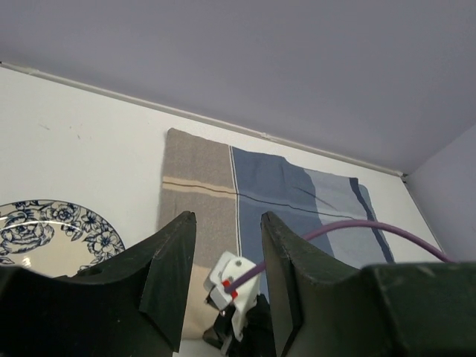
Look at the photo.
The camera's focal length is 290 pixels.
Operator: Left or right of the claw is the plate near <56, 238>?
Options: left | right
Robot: left
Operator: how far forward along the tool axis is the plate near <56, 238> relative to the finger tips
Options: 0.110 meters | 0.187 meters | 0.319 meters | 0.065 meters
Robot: 0.110 meters
